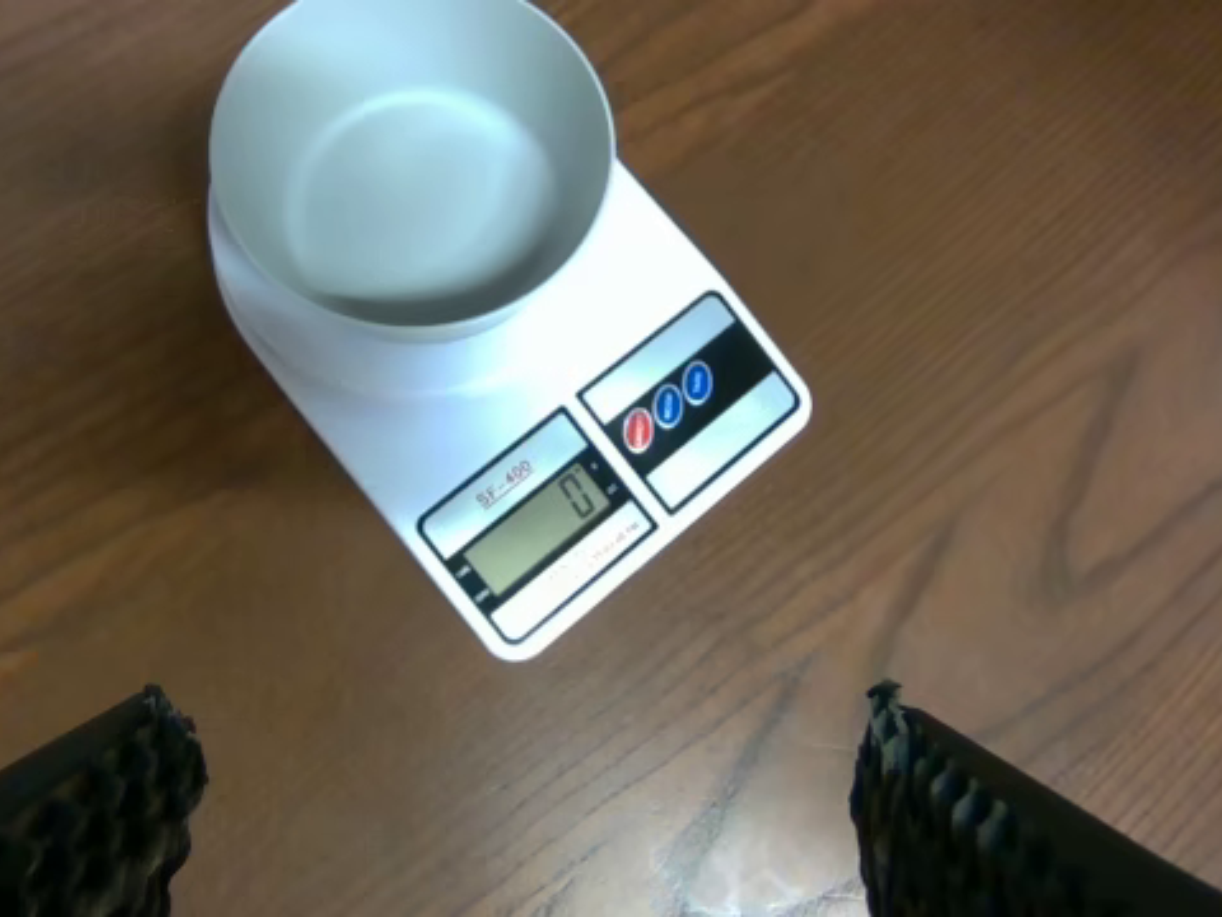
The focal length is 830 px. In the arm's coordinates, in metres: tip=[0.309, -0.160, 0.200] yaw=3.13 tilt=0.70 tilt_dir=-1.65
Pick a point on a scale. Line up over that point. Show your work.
Scale: pixel (546, 431)
Where the gripper would land: (493, 689)
Gap right in the picture ≈ 0.016 m
Gap up in the picture ≈ 0.090 m
Picture right, in the arm's axes = (cos(yaw), sin(yaw)) = (cos(3.13), sin(3.13)) = (-1.000, 0.012)
Picture up, in the arm's axes = (-sin(yaw), cos(yaw)) = (-0.012, -1.000)
Move = gap right · picture right + gap up · picture up = 0.016 · (-1.000, 0.012) + 0.090 · (-0.012, -1.000) = (-0.017, -0.090) m
Goal = tip + move = (0.309, -0.160) + (-0.017, -0.090) = (0.292, -0.250) m
Length of the move = √((-0.017)² + (-0.090)²) = 0.092 m
Lined up before the move (within 0.02 m)? 0.092 ≥ 0.02, so no
